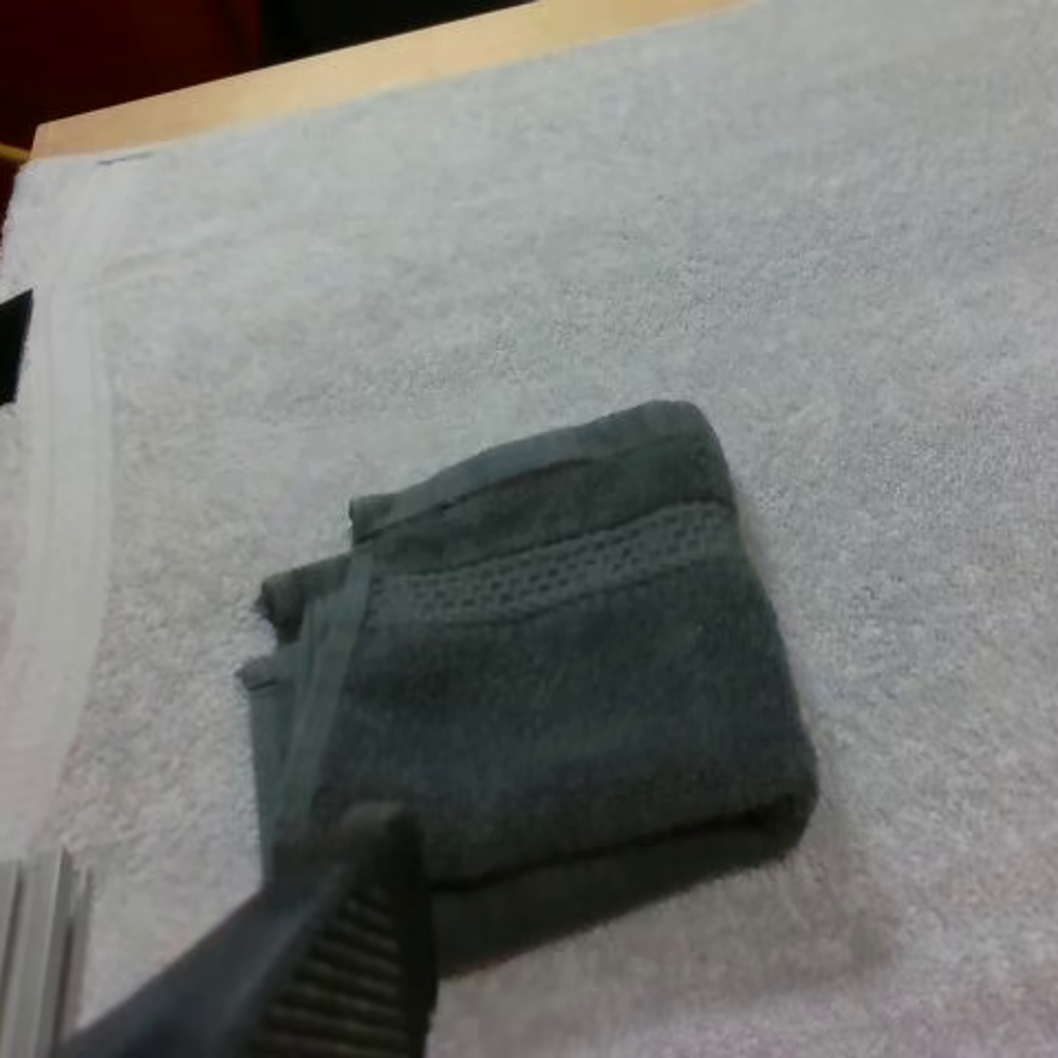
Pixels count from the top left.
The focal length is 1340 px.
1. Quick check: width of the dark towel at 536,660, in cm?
14.8 centimeters
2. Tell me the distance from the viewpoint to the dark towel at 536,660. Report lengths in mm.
362 millimeters
